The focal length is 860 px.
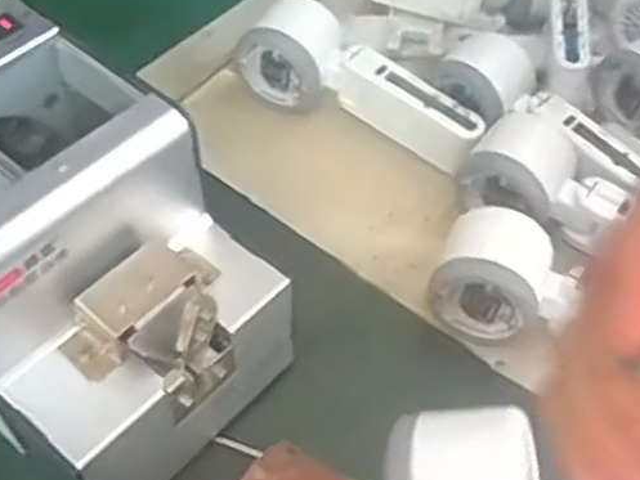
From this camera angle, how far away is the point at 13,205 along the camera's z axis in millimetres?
341

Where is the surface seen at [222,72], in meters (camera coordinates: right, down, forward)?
(-0.064, -0.111, 0.581)

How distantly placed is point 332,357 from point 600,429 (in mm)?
304

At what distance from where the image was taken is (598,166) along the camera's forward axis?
0.492m

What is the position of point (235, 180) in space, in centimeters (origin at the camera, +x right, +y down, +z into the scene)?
(-5.1, -3.6, 53.4)

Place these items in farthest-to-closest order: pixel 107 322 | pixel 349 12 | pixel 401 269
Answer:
pixel 349 12 → pixel 401 269 → pixel 107 322

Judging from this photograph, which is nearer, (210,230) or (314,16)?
(210,230)

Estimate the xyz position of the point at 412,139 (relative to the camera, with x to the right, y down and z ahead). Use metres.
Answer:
(0.060, -0.064, 0.546)

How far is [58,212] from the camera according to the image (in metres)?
0.349

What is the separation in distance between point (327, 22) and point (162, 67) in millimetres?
125

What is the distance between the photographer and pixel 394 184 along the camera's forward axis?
53.2cm

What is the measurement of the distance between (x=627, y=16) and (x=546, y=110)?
0.119 meters

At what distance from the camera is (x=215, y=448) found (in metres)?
0.428

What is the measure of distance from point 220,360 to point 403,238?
162 millimetres

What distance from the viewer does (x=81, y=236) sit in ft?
1.180

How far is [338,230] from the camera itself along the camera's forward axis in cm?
51.1

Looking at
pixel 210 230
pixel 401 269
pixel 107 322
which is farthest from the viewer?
pixel 401 269

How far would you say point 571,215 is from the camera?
1.586 ft

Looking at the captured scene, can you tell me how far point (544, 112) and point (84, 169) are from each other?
0.926ft

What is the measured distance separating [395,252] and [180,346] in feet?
0.553

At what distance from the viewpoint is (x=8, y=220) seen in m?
0.338

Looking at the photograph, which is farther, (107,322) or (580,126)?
(580,126)

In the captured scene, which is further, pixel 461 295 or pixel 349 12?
pixel 349 12
